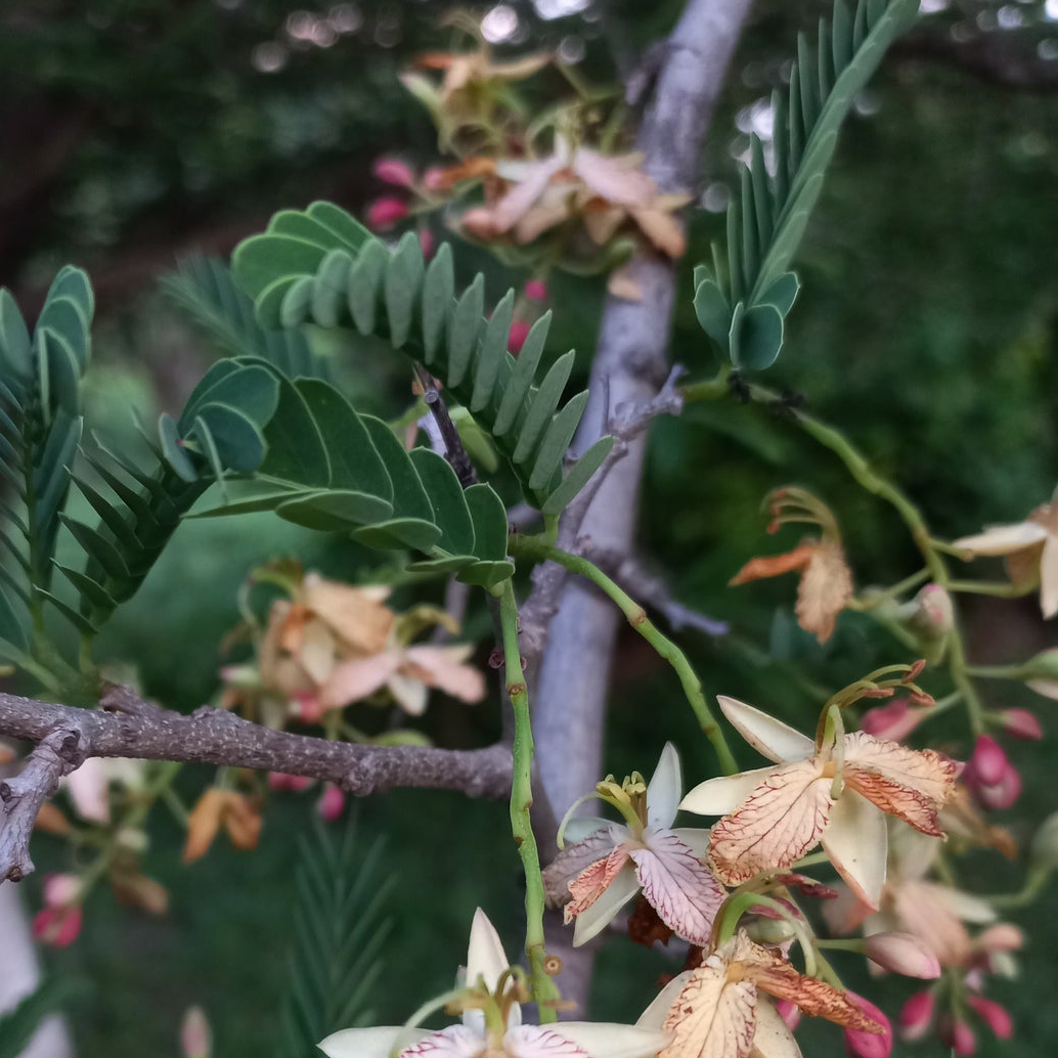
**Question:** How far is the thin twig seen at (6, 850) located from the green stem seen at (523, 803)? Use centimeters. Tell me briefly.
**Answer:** Roughly 4.1 centimeters.

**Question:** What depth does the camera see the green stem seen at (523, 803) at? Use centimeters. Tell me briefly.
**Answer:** 13.4 centimeters.

